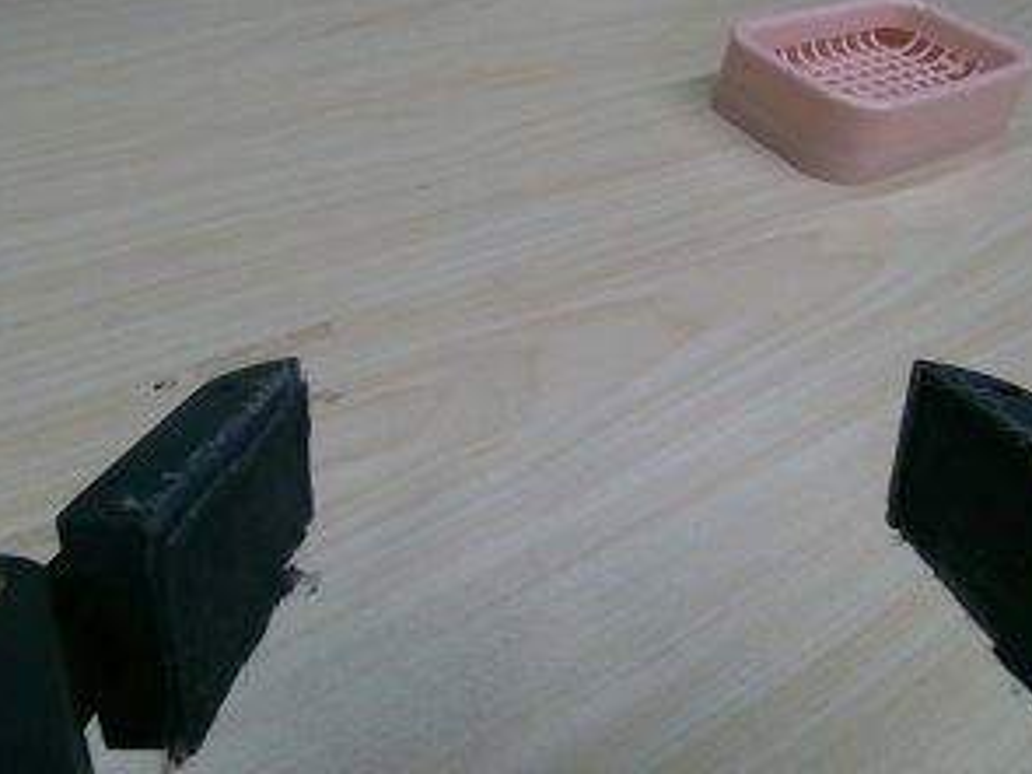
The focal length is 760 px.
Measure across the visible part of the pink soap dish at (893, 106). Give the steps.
Actual size ≈ 13.2 cm
Edge pixels: (725, 117), (1031, 58)
Apparent size = √((1031 − 725)² + (117 − 58)²) = 312 px
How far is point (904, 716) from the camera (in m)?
0.162
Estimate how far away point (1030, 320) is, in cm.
25.6
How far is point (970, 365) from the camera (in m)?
0.239
